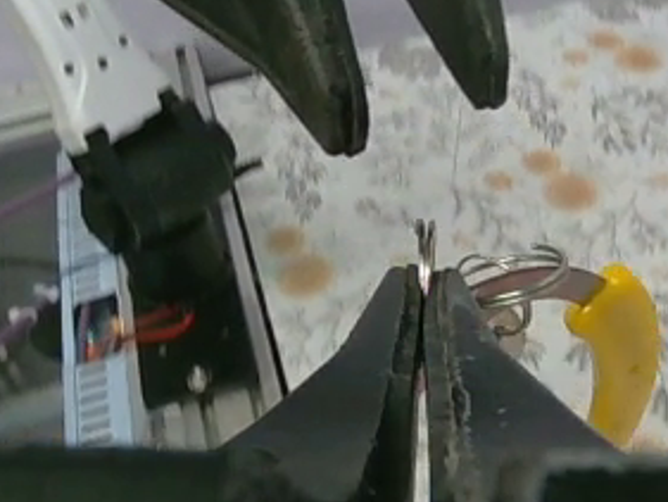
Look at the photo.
Distance between pixel x=253, y=243 and pixel x=414, y=327 please
Give it in cm.
56.6 cm
Distance between pixel x=96, y=329 and pixel x=267, y=360 please
Give it in cm.
12.4 cm
Distance between pixel x=77, y=41 and pixel x=39, y=248 please
Give it in cm.
23.9 cm
At what distance from the camera does pixel x=77, y=41 appear? Give it in cm.
51.7 cm
